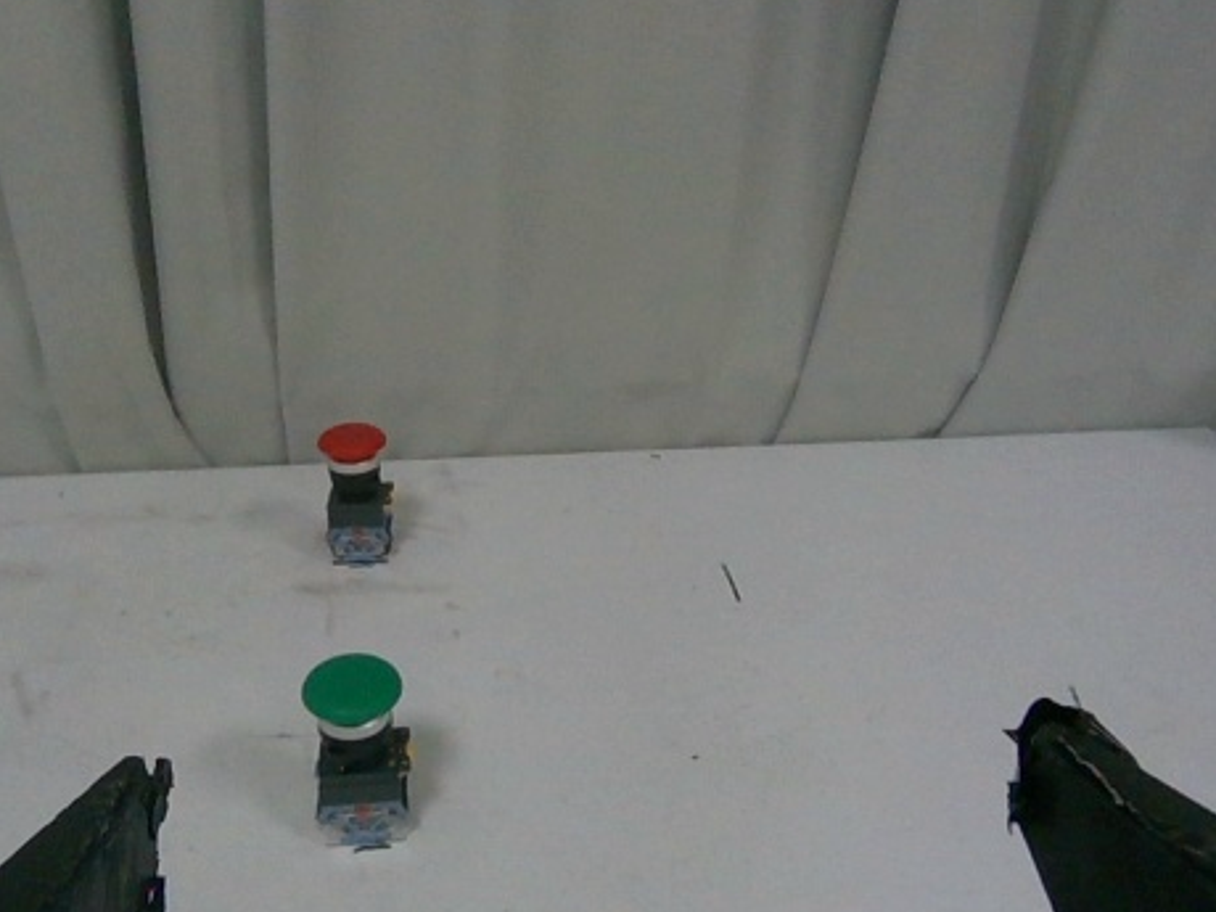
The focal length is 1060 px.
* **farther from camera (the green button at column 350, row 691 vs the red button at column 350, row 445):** The red button.
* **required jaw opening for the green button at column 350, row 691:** 37 mm.
